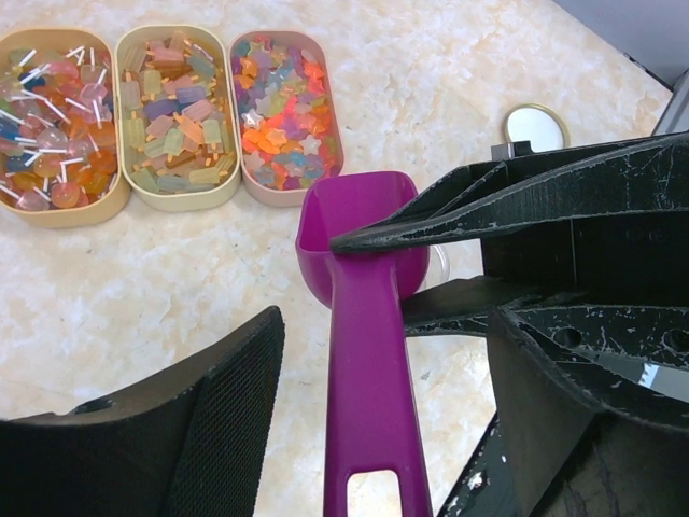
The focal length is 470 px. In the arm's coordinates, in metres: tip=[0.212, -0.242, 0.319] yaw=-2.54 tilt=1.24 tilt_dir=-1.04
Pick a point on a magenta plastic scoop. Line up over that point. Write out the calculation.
Magenta plastic scoop: at (360, 282)
Where the gripper would land: (385, 319)
Error right in the image ≈ -0.009 m
Error up in the image ≈ 0.012 m
Image right, in the arm's axes = (cos(yaw), sin(yaw)) = (cos(-2.54), sin(-2.54)) = (-0.824, -0.566)
Image up, in the arm's axes = (-sin(yaw), cos(yaw)) = (0.566, -0.824)
Move = error right * image right + error up * image up = -0.009 * (-0.824, -0.566) + 0.012 * (0.566, -0.824) = (0.014, -0.005) m
Target = tip + move = (0.212, -0.242) + (0.014, -0.005) = (0.226, -0.247) m
Length of the move = sqrt(0.014^2 + (-0.005)^2) = 0.015 m
Already lined up (within 0.02 m)? 0.015 < 0.02, so yes
